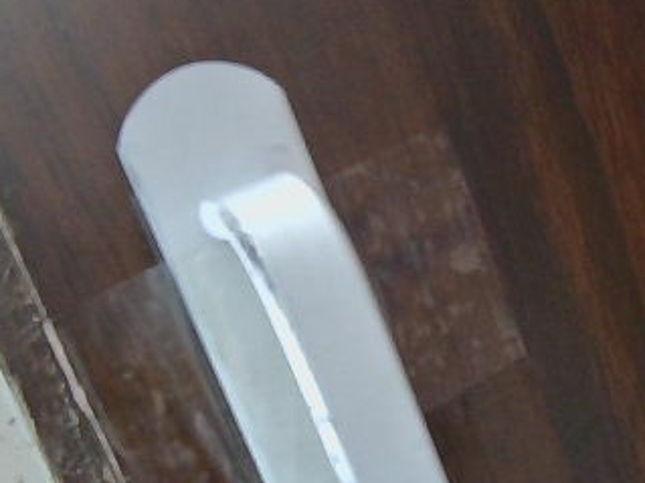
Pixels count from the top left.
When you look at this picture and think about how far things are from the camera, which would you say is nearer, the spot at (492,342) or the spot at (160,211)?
The spot at (160,211), it seems.
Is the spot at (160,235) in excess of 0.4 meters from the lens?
No
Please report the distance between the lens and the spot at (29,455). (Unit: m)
0.221 meters from the camera.
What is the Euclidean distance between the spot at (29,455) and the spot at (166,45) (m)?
Close to 0.098 meters.
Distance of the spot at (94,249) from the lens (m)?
Around 0.217 meters.
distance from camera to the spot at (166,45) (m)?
Maybe 0.221 meters.
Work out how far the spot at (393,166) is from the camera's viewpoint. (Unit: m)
The depth is 0.234 meters.
